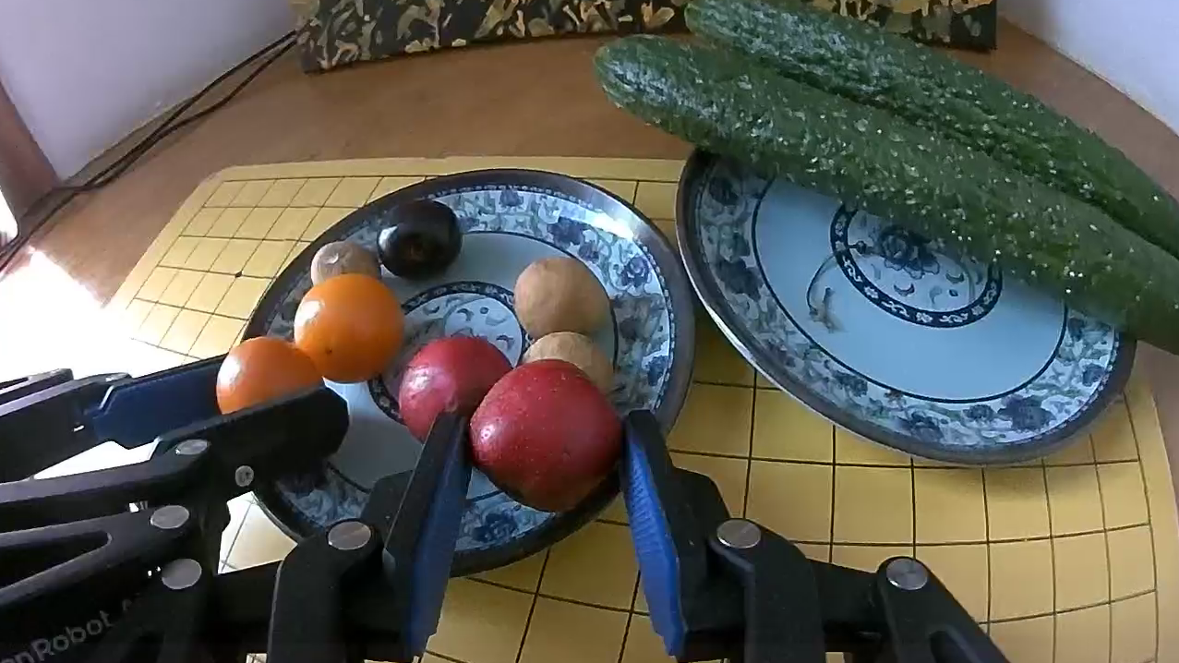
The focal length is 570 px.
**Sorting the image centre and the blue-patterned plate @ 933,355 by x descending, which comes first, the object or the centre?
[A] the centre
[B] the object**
B

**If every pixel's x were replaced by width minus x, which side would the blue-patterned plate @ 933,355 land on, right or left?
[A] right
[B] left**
B

